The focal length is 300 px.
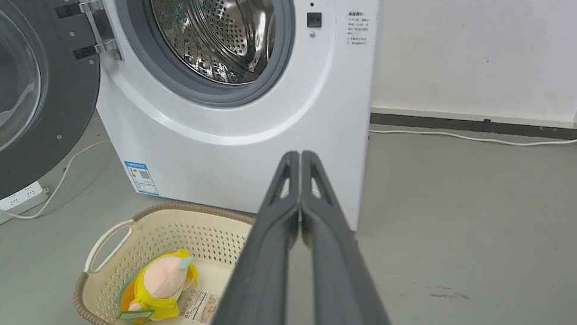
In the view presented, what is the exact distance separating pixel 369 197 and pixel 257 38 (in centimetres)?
56.5

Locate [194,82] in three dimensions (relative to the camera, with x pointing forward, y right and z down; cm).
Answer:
(61.0, -19.9, -17.0)

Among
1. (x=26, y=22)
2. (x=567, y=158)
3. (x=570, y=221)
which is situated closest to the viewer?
(x=26, y=22)

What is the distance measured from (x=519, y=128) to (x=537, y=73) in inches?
7.43

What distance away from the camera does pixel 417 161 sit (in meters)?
0.900

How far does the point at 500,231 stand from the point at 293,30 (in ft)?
2.143

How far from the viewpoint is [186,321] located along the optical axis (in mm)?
562

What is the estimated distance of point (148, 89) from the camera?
61.0 cm

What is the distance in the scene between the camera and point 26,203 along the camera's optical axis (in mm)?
846

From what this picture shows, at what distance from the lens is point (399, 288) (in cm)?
59.8

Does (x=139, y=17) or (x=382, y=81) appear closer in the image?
(x=139, y=17)

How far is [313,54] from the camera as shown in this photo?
0.468 meters

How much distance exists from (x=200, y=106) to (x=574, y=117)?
1118 mm

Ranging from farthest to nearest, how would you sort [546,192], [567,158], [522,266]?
[567,158], [546,192], [522,266]

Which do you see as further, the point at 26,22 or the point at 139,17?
the point at 139,17

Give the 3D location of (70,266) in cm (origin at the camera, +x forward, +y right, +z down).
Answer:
(68.9, -50.6, 23.9)

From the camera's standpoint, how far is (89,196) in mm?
880

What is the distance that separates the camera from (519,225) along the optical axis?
2.252ft

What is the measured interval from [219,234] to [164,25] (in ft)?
1.503

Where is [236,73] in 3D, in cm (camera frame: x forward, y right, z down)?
(87.8, -15.8, -27.0)

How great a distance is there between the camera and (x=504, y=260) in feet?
2.039

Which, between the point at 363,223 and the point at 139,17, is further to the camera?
the point at 363,223

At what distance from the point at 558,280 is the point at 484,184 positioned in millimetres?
290
